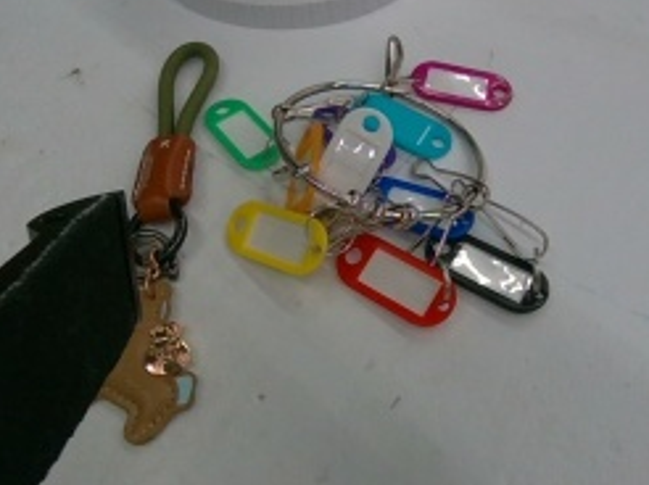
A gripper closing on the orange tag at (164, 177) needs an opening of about 2.2 cm.
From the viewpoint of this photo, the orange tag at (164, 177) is 23.2 cm away.
